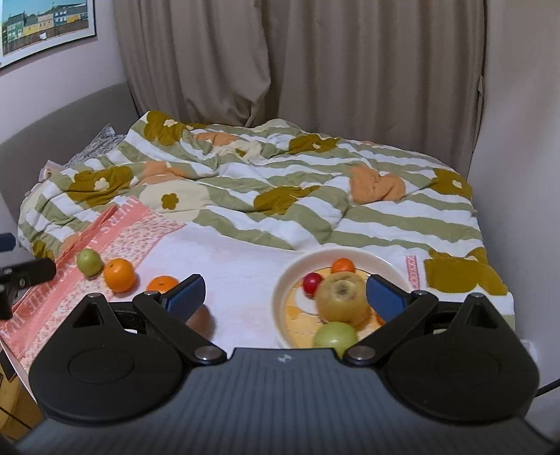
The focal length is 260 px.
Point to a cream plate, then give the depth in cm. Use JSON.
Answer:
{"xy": [385, 263], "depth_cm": 36.2}

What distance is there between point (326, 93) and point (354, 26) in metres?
0.415

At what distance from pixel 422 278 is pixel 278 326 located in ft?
0.796

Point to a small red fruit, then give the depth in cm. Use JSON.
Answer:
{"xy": [311, 282], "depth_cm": 34.9}

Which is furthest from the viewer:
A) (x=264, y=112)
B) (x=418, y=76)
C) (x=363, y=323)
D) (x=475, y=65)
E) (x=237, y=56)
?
(x=264, y=112)

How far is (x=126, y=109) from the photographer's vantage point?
4.706ft

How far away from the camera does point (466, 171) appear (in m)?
1.111

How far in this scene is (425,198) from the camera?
83.1cm

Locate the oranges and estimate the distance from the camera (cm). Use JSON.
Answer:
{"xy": [119, 275], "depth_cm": 34.5}

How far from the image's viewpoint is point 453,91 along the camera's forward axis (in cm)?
100.5

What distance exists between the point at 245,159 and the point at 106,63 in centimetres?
127.1

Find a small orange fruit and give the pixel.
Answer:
(343, 265)

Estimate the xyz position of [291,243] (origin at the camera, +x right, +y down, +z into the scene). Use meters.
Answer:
(0.021, 0.071, 0.668)

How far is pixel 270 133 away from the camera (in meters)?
1.250

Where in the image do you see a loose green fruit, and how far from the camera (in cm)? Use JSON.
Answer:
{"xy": [89, 263], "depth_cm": 36.8}

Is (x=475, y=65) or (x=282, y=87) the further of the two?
(x=282, y=87)

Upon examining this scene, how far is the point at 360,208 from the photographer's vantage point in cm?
83.3

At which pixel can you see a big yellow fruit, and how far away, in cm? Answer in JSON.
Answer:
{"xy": [343, 297], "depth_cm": 29.1}

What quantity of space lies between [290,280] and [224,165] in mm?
764

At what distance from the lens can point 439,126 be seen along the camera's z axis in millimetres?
1165

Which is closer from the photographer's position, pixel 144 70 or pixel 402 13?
pixel 402 13

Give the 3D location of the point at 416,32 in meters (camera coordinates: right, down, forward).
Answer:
(0.631, -0.864, 0.892)

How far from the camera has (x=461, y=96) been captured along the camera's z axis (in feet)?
3.259
